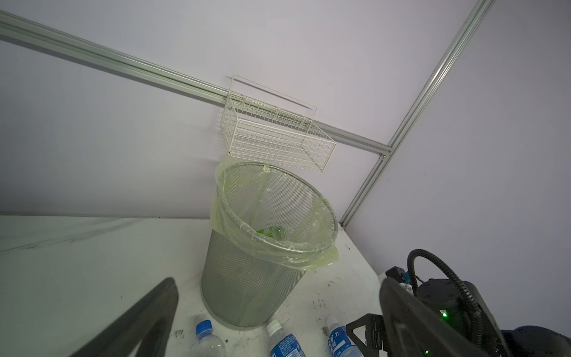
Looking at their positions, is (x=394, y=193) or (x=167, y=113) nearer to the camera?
(x=167, y=113)

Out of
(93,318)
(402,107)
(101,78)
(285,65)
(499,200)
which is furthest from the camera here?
(402,107)

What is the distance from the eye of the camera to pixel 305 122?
627mm

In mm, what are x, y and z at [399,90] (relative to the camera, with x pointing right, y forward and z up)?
(421, 708, 281)

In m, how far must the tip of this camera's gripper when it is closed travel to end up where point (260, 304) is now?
0.37

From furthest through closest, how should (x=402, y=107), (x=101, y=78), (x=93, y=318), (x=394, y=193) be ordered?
(x=394, y=193), (x=402, y=107), (x=101, y=78), (x=93, y=318)

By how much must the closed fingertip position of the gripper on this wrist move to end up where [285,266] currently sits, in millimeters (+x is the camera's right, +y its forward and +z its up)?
(10, 240, -89)

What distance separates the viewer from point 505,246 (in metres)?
0.55

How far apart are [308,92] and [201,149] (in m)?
0.34

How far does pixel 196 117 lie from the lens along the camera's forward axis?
1.714 feet

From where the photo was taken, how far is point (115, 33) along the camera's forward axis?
0.39 m

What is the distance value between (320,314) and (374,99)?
2.151ft

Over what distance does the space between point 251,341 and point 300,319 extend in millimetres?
145

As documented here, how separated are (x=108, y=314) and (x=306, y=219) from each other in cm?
44.5

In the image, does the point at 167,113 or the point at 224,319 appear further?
the point at 167,113

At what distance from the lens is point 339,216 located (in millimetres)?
1005

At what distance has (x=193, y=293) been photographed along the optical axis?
47.9 cm

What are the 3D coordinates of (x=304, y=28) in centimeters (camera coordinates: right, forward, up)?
(5.9, 49.6, 34.0)

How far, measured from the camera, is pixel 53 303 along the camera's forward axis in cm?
37.3

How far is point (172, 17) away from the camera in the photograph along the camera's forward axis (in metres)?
0.40

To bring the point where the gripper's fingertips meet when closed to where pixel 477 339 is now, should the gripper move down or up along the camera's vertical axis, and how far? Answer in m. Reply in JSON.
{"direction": "down", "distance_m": 0.139}

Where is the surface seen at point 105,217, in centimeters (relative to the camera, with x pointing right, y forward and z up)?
(-47.6, 54.8, -10.6)

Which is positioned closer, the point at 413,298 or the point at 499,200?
the point at 413,298

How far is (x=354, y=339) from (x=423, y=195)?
576mm

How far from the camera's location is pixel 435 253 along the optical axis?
68.6cm

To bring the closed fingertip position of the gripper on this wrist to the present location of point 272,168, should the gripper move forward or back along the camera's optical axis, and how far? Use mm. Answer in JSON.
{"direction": "forward", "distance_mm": 432}

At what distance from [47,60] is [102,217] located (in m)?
0.35
